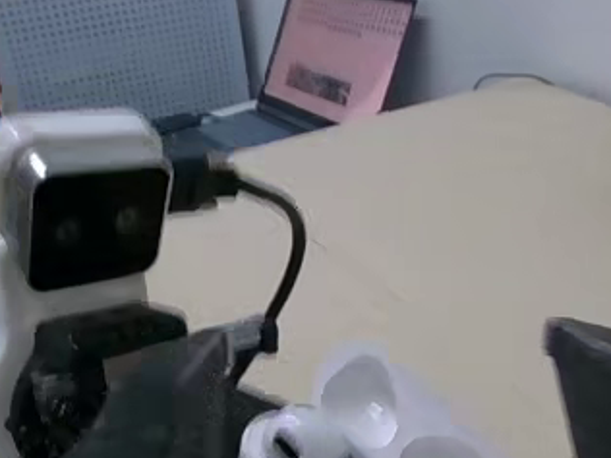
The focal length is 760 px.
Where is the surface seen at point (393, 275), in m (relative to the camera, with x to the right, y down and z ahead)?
(0.062, 0.033, 0.529)

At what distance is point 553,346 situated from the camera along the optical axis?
0.350 ft

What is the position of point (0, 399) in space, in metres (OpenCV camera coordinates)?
(-0.093, 0.052, 0.231)

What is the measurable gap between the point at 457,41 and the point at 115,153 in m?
0.859

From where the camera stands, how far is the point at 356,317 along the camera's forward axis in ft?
1.594

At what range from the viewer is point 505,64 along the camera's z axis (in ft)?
3.086

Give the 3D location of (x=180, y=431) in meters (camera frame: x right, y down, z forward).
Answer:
(-0.012, 0.020, 0.073)

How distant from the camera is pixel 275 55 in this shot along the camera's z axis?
51.74 inches

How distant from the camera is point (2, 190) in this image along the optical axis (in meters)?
0.218

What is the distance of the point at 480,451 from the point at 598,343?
2.14 inches

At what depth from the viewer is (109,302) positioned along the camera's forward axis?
9.46 inches

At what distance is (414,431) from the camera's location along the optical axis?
14.2 cm

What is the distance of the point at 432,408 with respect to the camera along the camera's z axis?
5.77 inches

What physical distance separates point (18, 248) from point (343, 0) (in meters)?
0.987

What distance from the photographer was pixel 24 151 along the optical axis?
0.212m

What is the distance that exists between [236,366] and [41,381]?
6.0 cm
